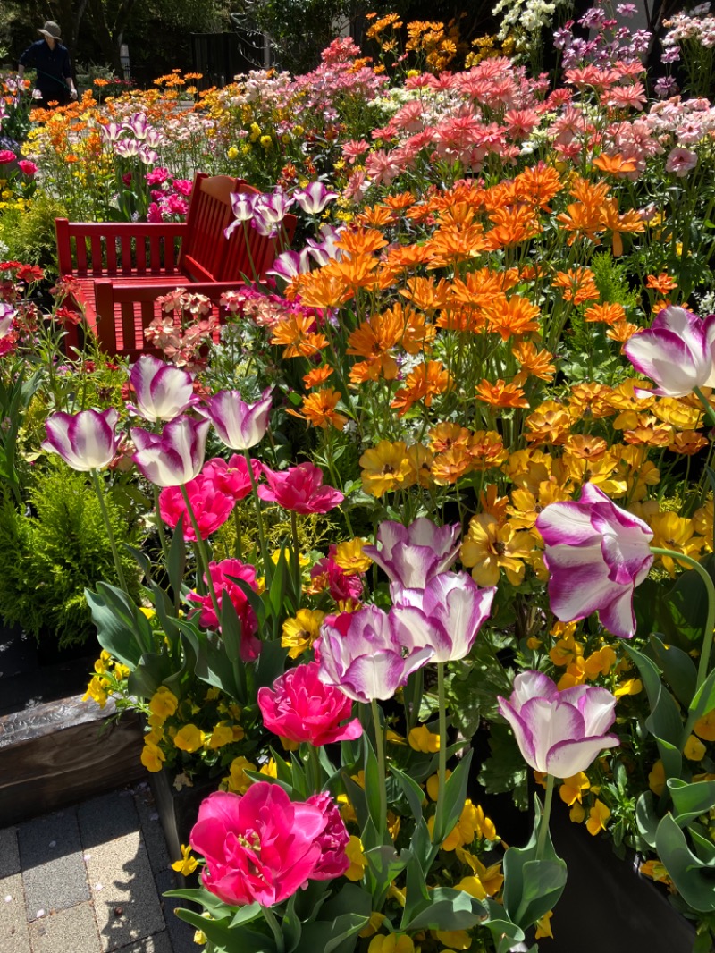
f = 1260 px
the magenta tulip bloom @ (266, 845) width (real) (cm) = 11.1
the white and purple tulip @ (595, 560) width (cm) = 6.8
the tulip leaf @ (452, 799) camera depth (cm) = 101.7
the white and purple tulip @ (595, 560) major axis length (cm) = 10.0
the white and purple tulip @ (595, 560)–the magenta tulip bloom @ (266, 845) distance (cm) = 30.4
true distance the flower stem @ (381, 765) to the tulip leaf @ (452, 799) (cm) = 9.9
